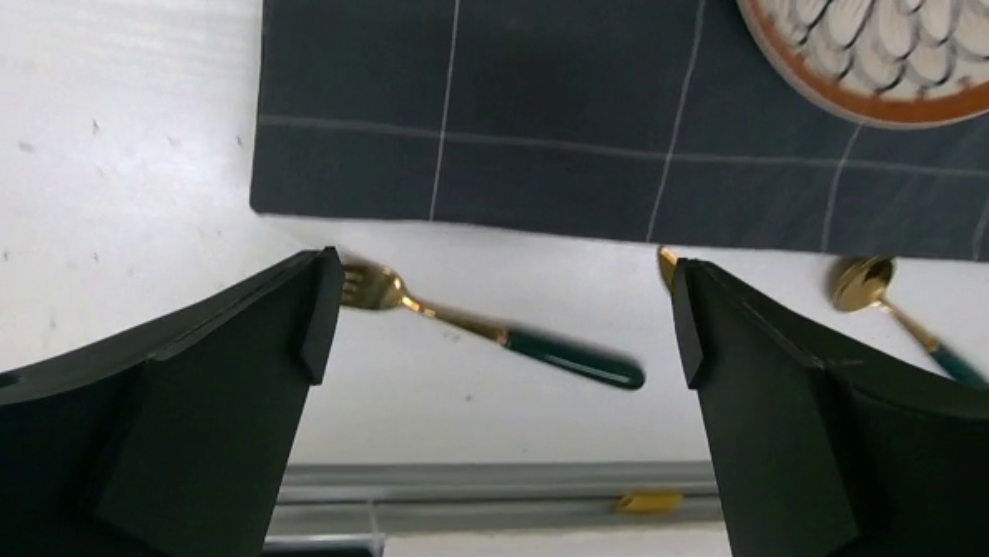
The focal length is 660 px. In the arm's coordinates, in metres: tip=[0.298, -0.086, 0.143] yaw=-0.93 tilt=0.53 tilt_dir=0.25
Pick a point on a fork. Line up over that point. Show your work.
Fork: pixel (374, 286)
Where the gripper would land: (446, 120)
Offset right in the picture ≈ -0.035 m
Offset up in the picture ≈ -0.079 m
Picture right, in the arm's axes = (cos(yaw), sin(yaw)) = (cos(-0.93), sin(-0.93)) = (0.598, -0.802)
Picture up, in the arm's axes = (-sin(yaw), cos(yaw)) = (0.802, 0.598)
Move = offset right × picture right + offset up × picture up = -0.035 × (0.598, -0.802) + (-0.079) × (0.802, 0.598) = (-0.084, -0.019) m
Goal = tip + move = (0.298, -0.086) + (-0.084, -0.019) = (0.214, -0.105) m
Distance to move = √((-0.084)² + (-0.019)²) = 0.086 m
Lined up before the move (within 0.02 m)? 0.086 ≥ 0.02, so no
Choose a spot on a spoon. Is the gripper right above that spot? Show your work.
Spoon: pixel (863, 283)
Where the gripper would land: (446, 120)
Offset right in the picture ≈ 0.216 m
Offset up in the picture ≈ -0.102 m
Picture right, in the arm's axes = (cos(yaw), sin(yaw)) = (cos(-0.93), sin(-0.93)) = (0.598, -0.802)
Picture up, in the arm's axes = (-sin(yaw), cos(yaw)) = (0.802, 0.598)
Move = offset right × picture right + offset up × picture up = 0.216 × (0.598, -0.802) + (-0.102) × (0.802, 0.598) = (0.047, -0.234) m
Goal = tip + move = (0.298, -0.086) + (0.047, -0.234) = (0.345, -0.320) m
Distance to move = √(0.047² + (-0.234)²) = 0.239 m
Lined up (within 0.02 m)? 0.239 ≥ 0.02, so no
